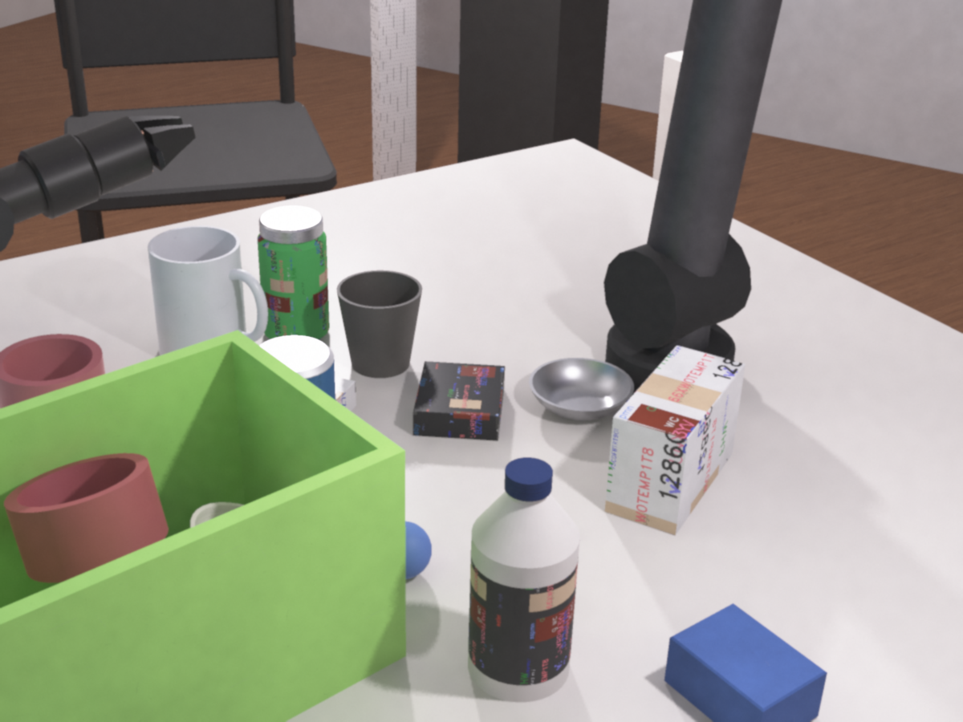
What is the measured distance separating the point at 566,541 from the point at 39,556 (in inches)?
12.86

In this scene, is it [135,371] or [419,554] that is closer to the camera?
[135,371]

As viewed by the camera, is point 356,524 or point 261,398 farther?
point 261,398

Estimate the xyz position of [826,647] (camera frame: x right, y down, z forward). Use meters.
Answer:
(0.243, 0.202, 0.913)

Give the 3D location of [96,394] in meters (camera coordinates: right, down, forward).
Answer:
(-0.258, 0.022, 0.869)

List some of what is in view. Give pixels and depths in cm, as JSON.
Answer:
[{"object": "bottle", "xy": [522, 588], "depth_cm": 81.1}, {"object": "jar", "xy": [294, 272], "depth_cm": 122.3}]

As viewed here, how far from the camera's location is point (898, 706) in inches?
34.03

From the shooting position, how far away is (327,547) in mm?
798

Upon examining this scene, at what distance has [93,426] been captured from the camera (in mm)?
878

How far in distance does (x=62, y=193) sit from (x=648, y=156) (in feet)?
8.331

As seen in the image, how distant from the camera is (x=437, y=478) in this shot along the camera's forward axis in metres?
1.080

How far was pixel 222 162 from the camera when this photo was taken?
2191 millimetres

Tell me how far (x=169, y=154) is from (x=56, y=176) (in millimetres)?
117

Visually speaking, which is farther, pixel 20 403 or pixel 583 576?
pixel 583 576

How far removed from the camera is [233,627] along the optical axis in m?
0.773

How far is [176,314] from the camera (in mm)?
1199

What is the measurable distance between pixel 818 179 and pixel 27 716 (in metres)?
3.056

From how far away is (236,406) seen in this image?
0.953 metres
